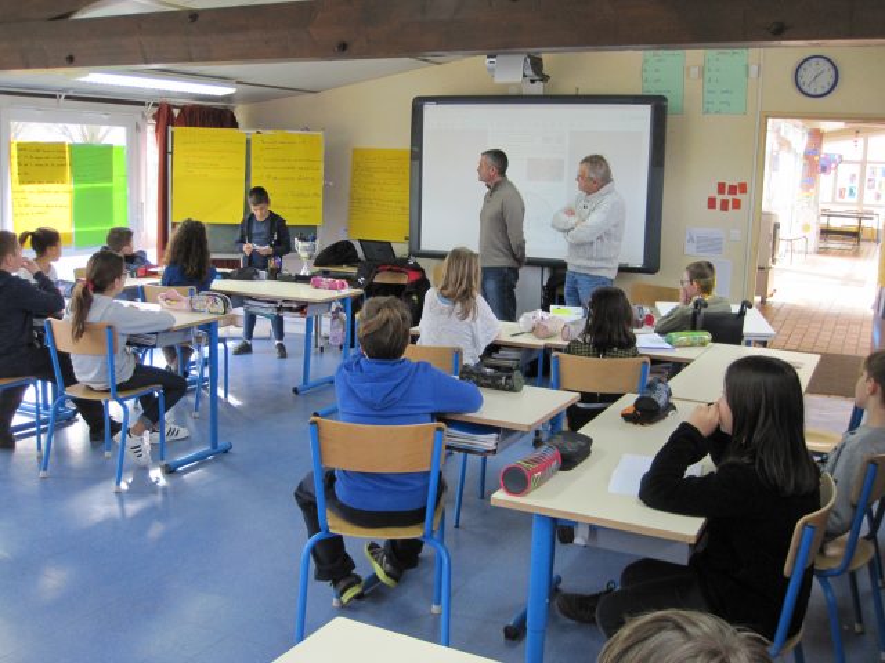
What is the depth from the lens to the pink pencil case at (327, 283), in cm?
613.3
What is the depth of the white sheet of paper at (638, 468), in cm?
271.0
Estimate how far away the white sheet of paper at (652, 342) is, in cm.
458.6
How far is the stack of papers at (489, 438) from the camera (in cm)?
324.4
